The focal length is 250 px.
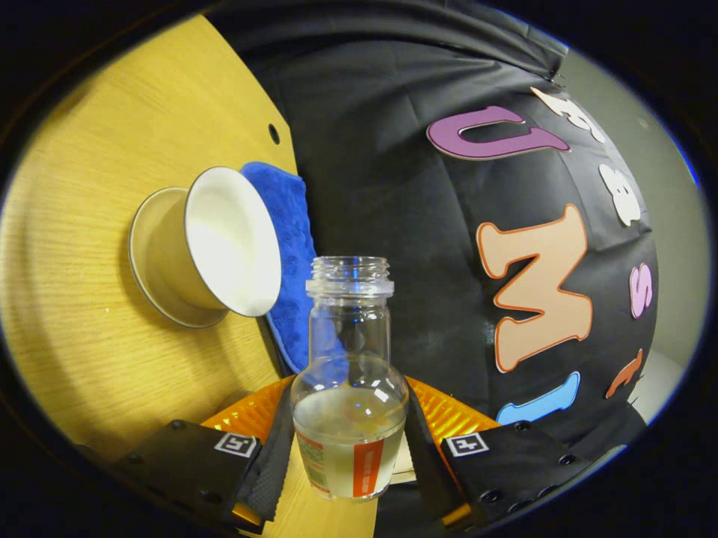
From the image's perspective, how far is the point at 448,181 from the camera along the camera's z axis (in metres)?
0.426

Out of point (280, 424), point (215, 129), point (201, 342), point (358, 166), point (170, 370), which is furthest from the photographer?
point (358, 166)

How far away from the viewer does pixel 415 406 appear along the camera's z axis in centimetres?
9.2

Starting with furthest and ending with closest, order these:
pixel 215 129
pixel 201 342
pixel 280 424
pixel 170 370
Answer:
pixel 215 129
pixel 201 342
pixel 170 370
pixel 280 424

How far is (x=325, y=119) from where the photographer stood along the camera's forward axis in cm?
45.4

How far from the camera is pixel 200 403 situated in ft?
0.407

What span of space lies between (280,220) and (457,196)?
0.332 metres

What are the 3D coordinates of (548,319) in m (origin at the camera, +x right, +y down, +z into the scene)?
(0.400, 0.117, 0.375)

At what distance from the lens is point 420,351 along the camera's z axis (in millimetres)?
432

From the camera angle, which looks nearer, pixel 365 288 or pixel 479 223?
pixel 365 288

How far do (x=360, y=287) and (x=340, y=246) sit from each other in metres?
0.396

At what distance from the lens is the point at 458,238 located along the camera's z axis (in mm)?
419

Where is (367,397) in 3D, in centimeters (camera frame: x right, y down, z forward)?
(0.4, 5.9, 8.4)

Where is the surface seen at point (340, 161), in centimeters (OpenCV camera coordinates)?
(-4.0, -27.6, 48.5)

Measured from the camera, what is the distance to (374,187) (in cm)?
46.5

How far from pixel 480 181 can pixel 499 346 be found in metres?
0.378

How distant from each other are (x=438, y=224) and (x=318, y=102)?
427 millimetres

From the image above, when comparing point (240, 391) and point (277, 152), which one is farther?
point (277, 152)

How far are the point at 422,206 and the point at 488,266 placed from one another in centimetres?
17.9

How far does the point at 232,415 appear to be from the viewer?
0.077 m

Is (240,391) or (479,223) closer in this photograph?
(240,391)

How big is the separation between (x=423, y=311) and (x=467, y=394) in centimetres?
24.1

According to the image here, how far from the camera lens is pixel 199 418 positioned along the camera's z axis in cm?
11.3
